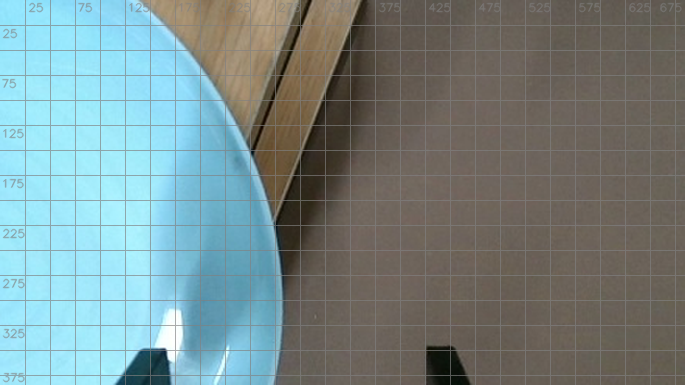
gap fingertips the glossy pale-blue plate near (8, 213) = 8.9 centimetres
